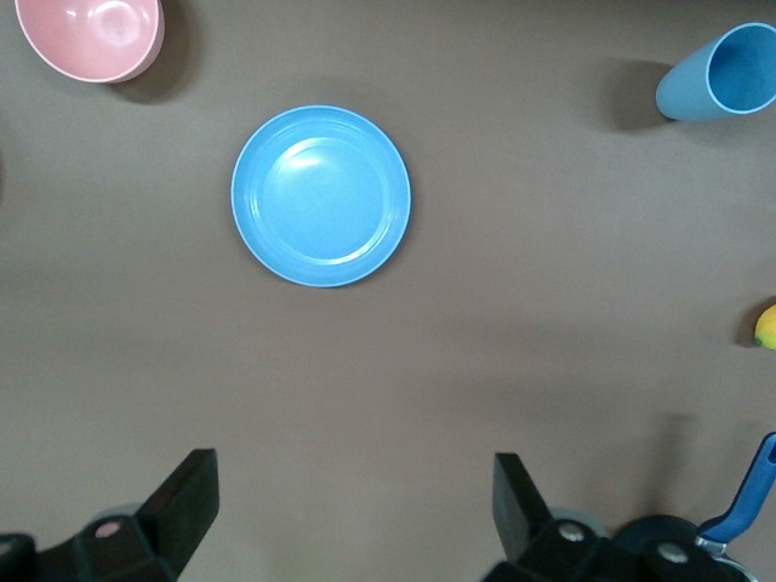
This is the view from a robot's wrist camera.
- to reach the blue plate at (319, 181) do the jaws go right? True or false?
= False.
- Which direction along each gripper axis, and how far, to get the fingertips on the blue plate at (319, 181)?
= 6.7 centimetres left, 14.3 centimetres up, 39.0 centimetres forward.
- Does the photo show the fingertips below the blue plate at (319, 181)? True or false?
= True.
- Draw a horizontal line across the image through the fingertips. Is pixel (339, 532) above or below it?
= Below.
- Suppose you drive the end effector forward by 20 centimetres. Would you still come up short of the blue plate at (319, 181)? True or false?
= True.
